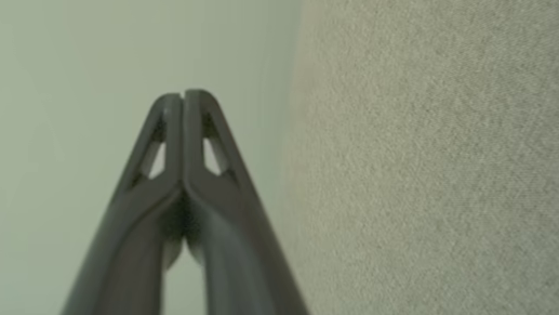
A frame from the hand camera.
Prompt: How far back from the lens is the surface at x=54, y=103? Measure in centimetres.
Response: 76.8

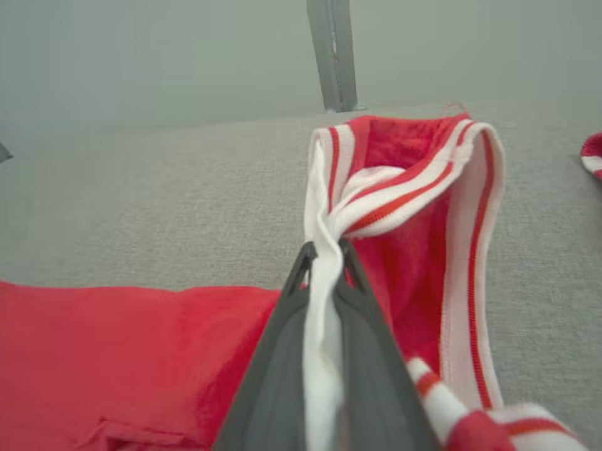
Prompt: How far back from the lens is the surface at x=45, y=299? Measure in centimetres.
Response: 22.7

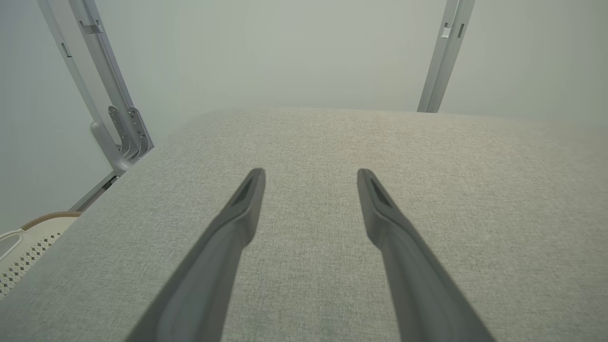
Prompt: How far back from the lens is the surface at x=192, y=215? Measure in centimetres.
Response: 23.2

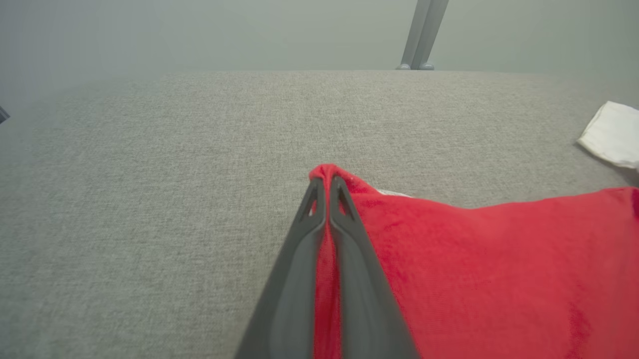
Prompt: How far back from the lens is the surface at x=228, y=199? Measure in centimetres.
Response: 14.5

